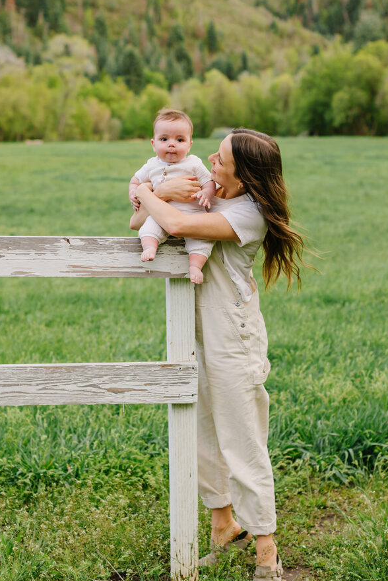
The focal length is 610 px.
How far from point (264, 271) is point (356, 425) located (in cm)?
168

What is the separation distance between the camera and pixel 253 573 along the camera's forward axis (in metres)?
3.10

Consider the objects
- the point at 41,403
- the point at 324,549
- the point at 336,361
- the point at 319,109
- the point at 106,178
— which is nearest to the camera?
the point at 41,403

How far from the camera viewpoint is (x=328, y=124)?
70238mm

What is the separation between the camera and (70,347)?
583cm

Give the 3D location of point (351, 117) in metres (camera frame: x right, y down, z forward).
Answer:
(16.99, -18.67, 65.46)

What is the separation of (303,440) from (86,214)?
11323mm

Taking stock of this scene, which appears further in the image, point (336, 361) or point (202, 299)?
point (336, 361)

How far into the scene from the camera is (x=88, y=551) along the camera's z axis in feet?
10.2

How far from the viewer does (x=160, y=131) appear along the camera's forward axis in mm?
2802

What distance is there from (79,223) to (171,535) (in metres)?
10.8

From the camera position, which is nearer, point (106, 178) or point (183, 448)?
point (183, 448)

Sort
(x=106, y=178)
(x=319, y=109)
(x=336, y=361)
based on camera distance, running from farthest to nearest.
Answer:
(x=319, y=109) → (x=106, y=178) → (x=336, y=361)

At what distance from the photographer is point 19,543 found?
125 inches

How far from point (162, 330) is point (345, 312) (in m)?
2.19

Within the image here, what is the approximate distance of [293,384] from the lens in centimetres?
496

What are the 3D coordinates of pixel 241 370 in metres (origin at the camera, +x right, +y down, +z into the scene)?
(0.22, 0.37, 2.82)

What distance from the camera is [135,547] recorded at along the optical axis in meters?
3.15

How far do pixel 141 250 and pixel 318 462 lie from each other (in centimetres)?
221

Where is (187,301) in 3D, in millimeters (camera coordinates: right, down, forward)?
(-32, 48, 2755)

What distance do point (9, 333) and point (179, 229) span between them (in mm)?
4326

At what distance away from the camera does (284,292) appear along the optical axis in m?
8.33

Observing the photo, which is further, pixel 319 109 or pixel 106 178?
pixel 319 109
